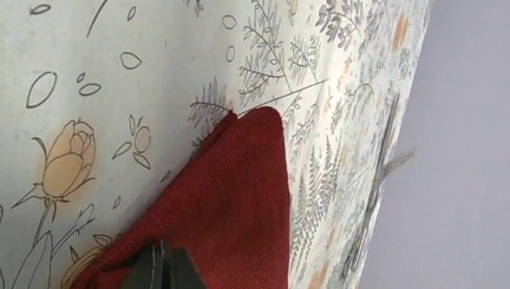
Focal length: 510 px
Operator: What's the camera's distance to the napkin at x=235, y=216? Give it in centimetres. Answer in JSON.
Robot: {"value_cm": 17.8}
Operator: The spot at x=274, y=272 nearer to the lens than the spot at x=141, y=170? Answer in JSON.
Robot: {"value": false}
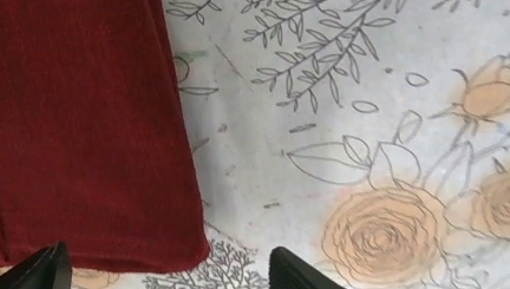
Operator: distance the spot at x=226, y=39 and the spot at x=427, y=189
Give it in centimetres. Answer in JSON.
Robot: {"value_cm": 7.9}
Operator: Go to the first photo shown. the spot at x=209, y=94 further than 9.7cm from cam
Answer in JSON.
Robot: {"value": true}
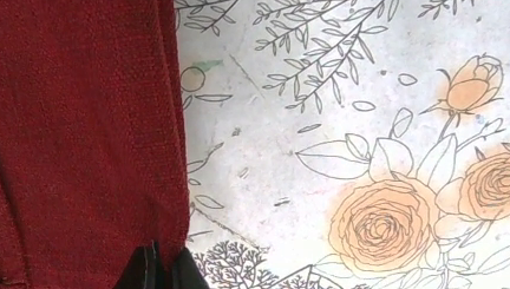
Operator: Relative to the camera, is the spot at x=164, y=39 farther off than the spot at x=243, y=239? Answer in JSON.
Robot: {"value": false}
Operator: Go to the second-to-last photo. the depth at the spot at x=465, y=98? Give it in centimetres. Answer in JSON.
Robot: {"value_cm": 15.8}
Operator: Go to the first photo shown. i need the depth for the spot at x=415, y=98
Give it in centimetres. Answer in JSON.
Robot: {"value_cm": 81.5}
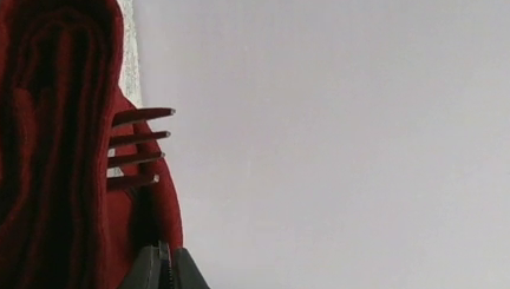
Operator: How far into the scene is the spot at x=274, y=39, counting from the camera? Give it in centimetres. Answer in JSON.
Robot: {"value_cm": 34.2}
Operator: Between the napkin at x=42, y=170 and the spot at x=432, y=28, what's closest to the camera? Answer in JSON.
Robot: {"value": "napkin at x=42, y=170"}
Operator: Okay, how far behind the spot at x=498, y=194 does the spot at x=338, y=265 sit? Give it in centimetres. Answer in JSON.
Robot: {"value_cm": 9.4}
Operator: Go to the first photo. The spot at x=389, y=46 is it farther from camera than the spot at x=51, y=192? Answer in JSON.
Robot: {"value": true}
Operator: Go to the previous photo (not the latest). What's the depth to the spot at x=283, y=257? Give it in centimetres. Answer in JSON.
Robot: {"value_cm": 19.2}
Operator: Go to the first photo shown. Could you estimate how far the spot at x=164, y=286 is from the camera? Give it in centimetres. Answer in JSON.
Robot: {"value_cm": 10.9}
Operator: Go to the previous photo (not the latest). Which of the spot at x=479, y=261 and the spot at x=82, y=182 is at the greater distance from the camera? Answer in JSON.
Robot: {"value": "spot at x=479, y=261"}
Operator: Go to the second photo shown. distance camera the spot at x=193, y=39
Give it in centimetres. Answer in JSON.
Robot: {"value_cm": 15.0}
